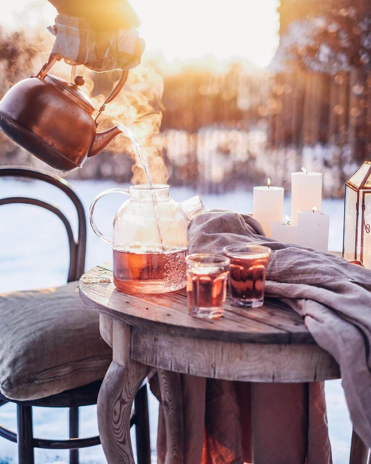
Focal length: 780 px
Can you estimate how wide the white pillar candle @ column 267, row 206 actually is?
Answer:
0.06 metres
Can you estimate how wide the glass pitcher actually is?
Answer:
0.14 metres
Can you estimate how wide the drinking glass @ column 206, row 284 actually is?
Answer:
0.05 metres
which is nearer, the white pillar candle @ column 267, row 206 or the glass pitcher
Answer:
the glass pitcher
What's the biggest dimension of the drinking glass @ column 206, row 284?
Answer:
0.09 metres
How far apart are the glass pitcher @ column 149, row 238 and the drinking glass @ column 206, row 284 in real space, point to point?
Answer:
0.19 metres
